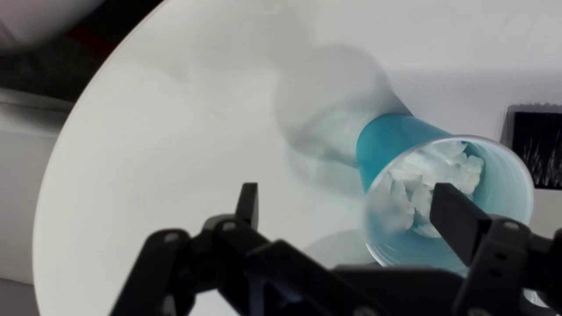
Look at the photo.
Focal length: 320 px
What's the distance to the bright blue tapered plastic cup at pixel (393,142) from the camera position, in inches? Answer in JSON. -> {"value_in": 8.4}
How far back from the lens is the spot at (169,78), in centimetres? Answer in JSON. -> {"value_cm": 28.6}
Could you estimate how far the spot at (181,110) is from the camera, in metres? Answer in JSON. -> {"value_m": 0.296}
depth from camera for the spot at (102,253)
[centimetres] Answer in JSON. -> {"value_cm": 36.2}
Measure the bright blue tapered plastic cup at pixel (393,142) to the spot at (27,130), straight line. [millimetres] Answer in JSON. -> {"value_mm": 570}
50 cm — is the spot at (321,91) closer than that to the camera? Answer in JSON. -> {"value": true}
